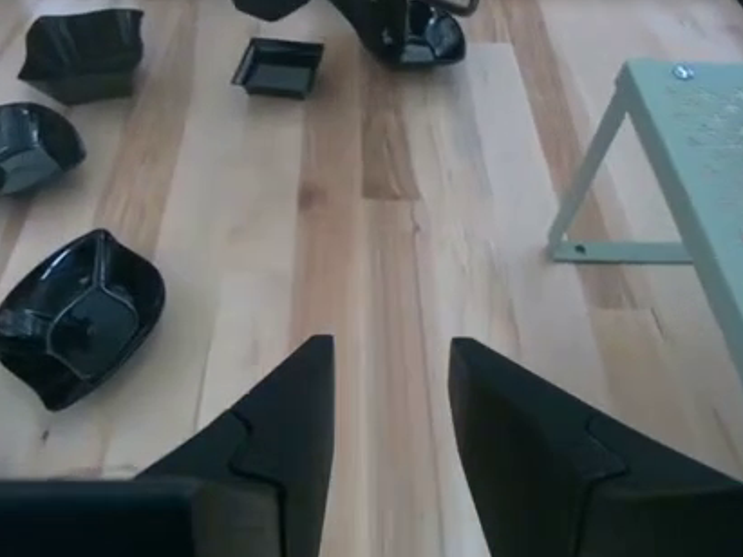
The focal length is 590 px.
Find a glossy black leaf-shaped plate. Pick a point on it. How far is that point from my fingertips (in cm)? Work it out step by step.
Where the fingertips would meet: pixel (392, 363), depth ≈ 10.9 cm
Glossy black leaf-shaped plate: pixel (76, 317), depth ≈ 33.1 cm
Ahead = object depth − fingertip depth = 33.1 − 10.9 = 22.2 cm
Right of the fingertips ≈ -15.7 cm
Down from the fingertips ≈ 1.2 cm
Distance = √(ahead² + right² + down²) = √(22.2² + (-15.7)² + 1.2²) = 27.2 cm
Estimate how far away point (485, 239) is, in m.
0.375
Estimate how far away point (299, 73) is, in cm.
46.5
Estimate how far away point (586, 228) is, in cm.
38.0
